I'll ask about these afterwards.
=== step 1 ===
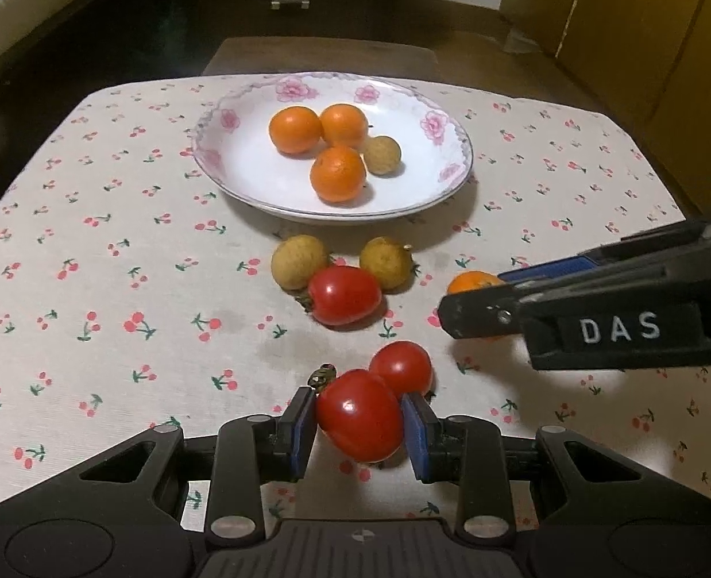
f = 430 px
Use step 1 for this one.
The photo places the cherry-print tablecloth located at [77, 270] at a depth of 21.6 centimetres.
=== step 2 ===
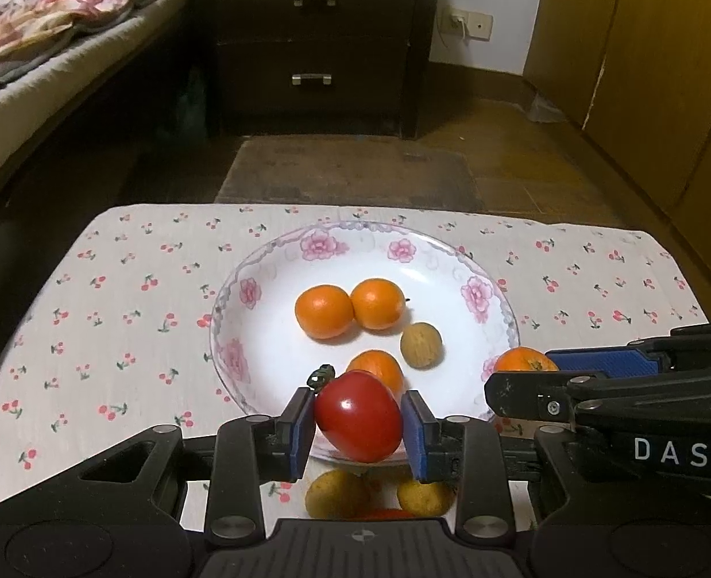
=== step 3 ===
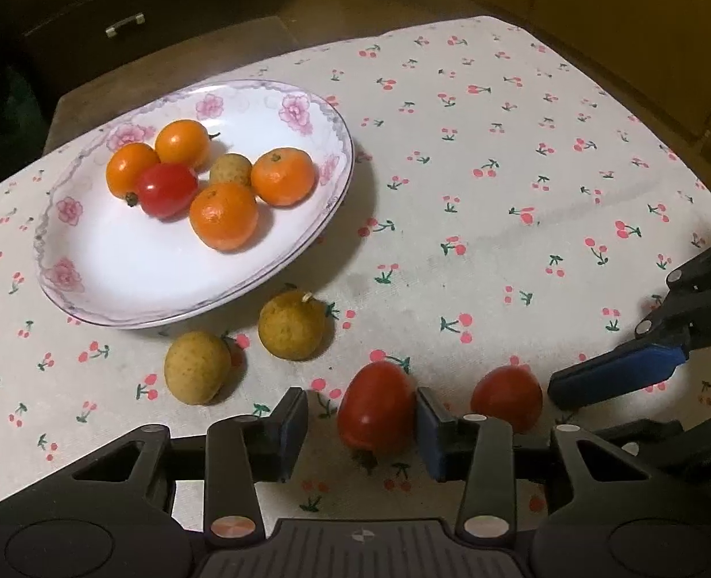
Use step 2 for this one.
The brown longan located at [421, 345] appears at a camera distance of 25.3 centimetres.
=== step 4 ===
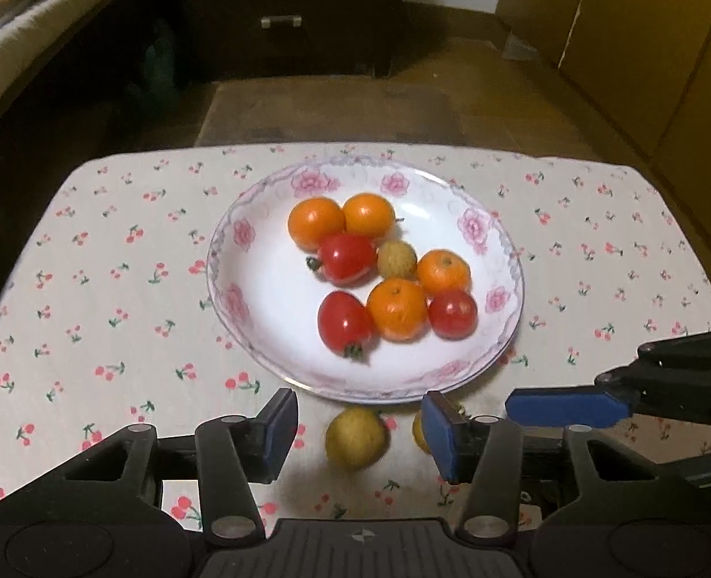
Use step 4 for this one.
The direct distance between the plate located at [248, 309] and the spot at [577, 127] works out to 105.7 centimetres.
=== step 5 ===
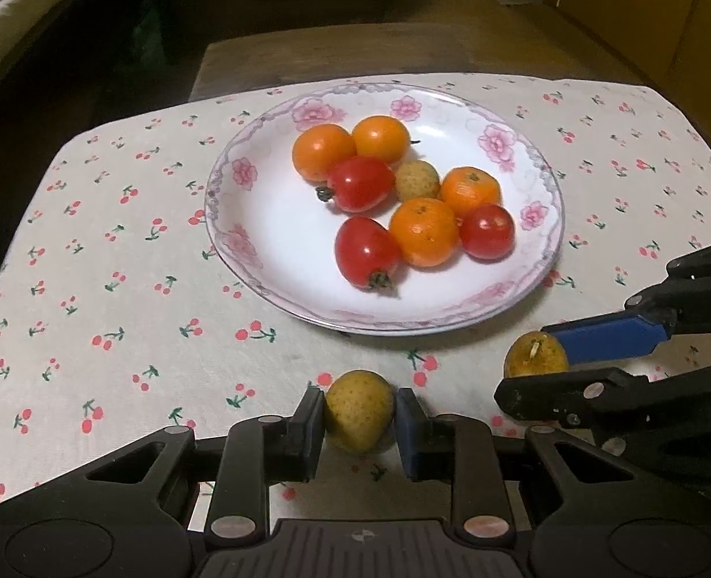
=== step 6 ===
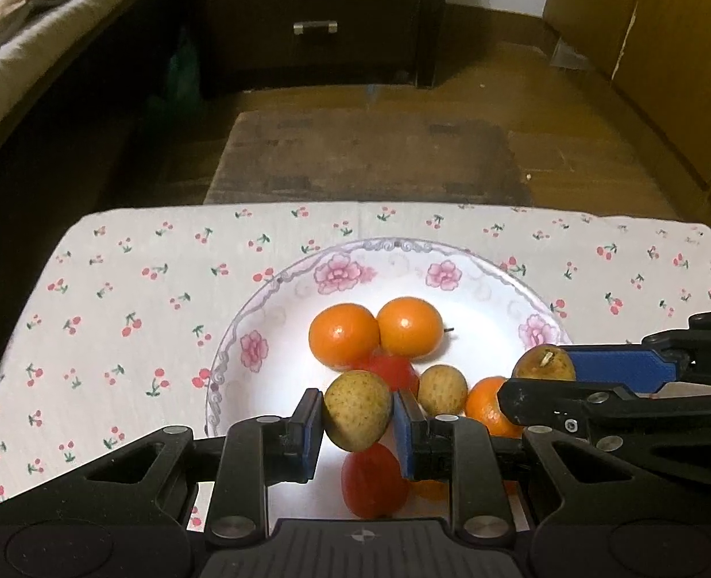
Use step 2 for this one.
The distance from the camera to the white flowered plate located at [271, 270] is 29.0 centimetres.
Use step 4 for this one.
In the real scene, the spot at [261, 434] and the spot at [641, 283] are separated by 32.4 centimetres, point to point.
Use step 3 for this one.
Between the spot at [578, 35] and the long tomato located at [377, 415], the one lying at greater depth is the spot at [578, 35].
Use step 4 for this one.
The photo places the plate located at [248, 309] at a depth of 23.4 centimetres.
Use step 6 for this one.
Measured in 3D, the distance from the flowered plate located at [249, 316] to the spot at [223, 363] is 2.9 centimetres.
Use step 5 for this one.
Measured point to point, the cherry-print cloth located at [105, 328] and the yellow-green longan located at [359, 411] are 14.7 centimetres apart.
